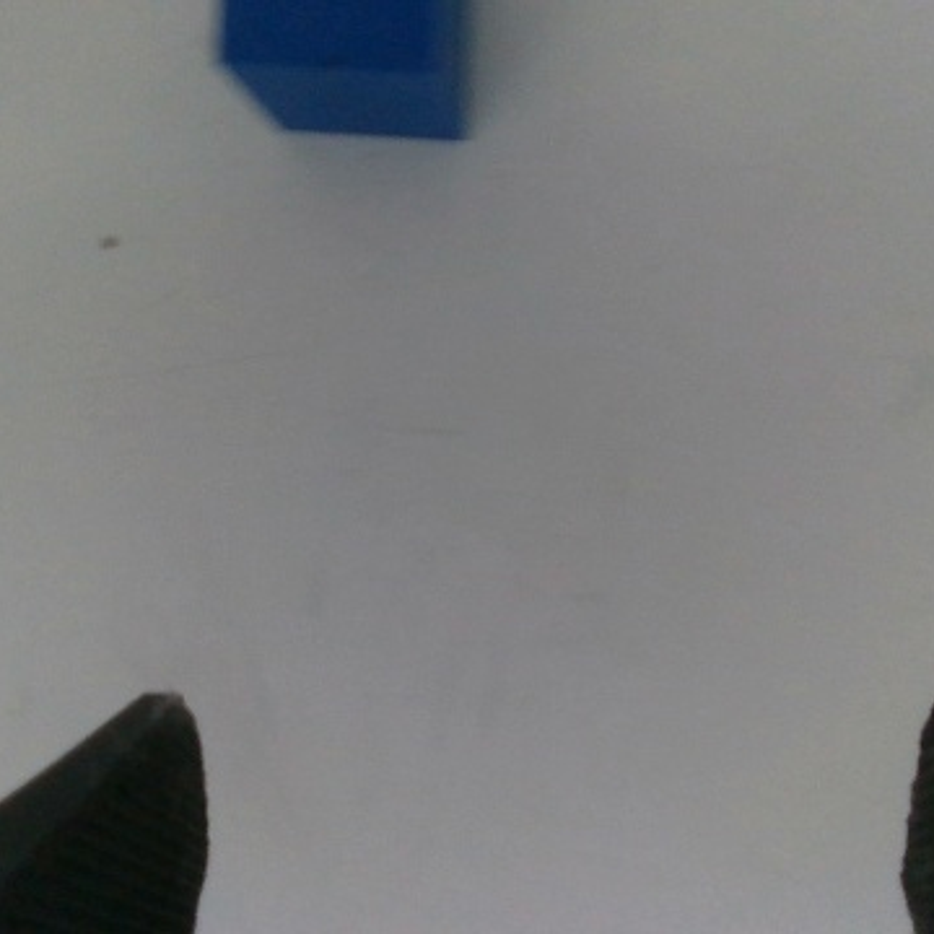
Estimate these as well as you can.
Please state the horizontal and vertical adjustment that aligns the gripper's axis with the blue cube near (346, 66). Give it in centimeters. Answer: 3.9cm to the left / 6.6cm up
how far do I still have to push forward to be even with the blue cube near (346, 66)
Give it in centimeters. Answer: 17.3cm
